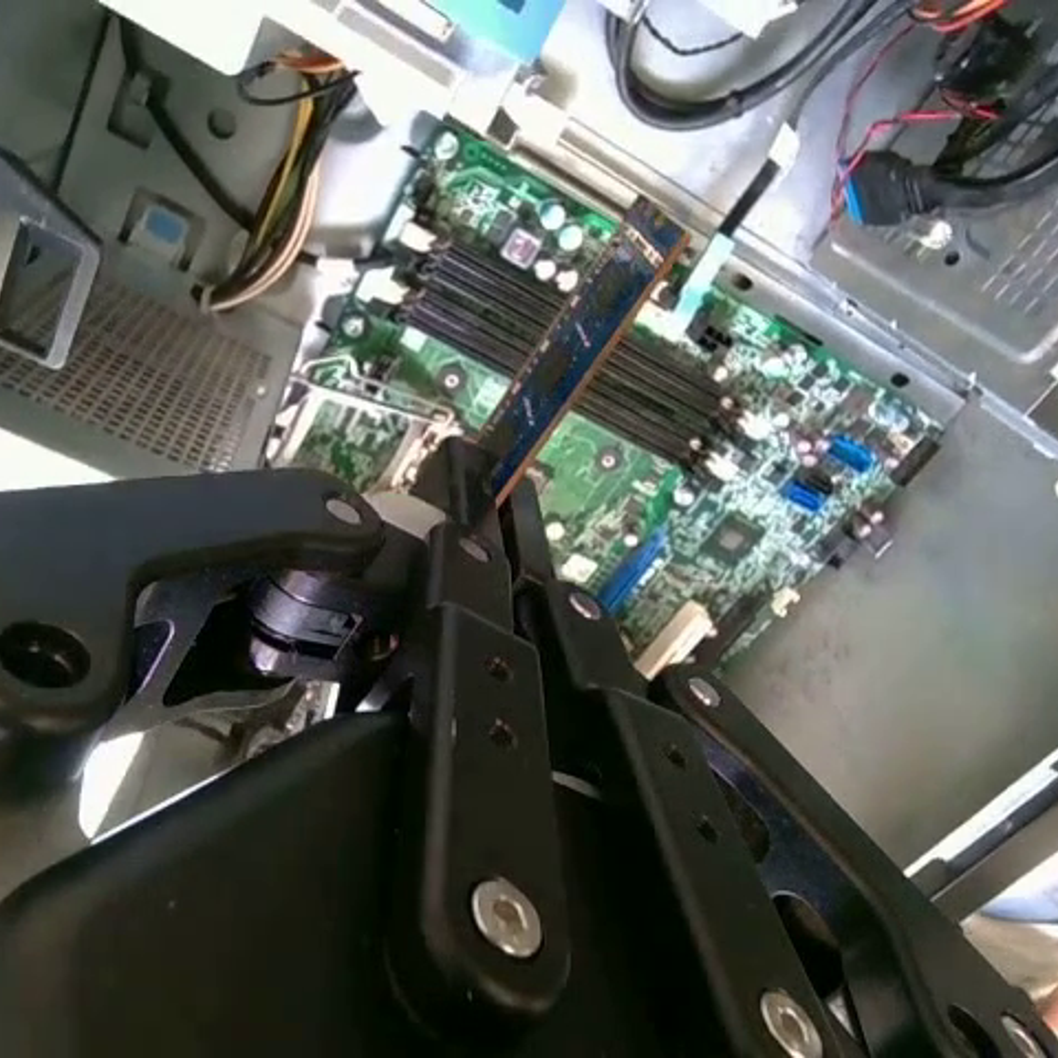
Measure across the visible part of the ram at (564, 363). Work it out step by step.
Physical size: about 4.9 cm
Opposite edges: (494, 468), (665, 216)
Apparent size = sqrt((665 - 494)^2 + (468 - 216)^2) = 305 px
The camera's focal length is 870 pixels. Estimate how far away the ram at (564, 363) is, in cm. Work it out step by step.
Distance = focal length * physical size / apparent size = 870 * 4.9 / 305 = 14.0 cm
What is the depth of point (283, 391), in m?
0.292
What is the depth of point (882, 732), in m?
0.337
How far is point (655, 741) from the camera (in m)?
0.092
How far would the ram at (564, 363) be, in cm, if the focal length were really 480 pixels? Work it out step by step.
Distance = focal length * physical size / apparent size = 480 * 4.9 / 305 = 7.7 cm
